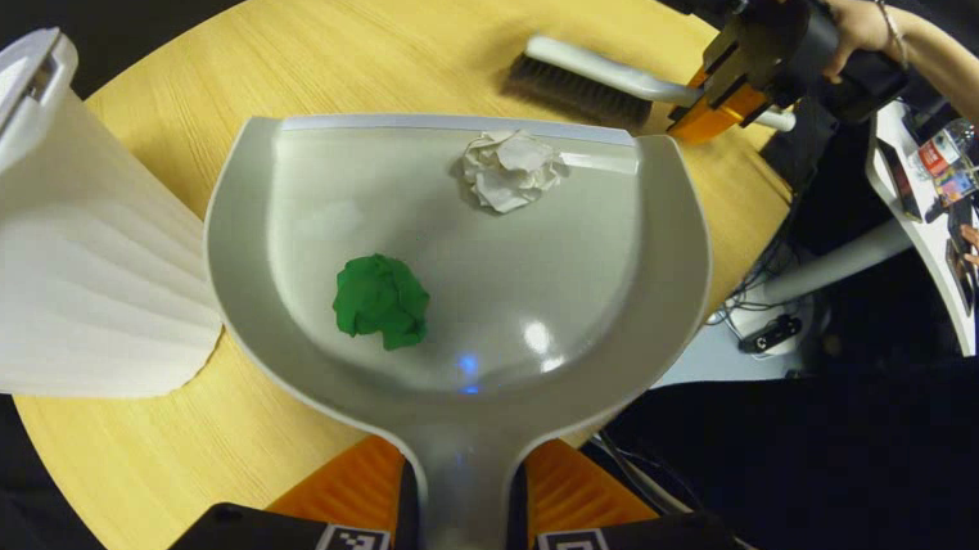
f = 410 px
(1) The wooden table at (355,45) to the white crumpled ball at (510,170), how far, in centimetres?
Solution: 29.2 cm
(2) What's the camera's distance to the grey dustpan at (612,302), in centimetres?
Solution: 15.6 cm
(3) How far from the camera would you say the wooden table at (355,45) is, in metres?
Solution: 0.344 m
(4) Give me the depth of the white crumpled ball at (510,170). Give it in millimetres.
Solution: 163 mm
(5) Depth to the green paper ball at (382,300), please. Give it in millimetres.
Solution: 151 mm
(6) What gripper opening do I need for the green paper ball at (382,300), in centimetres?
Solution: 3.6 cm
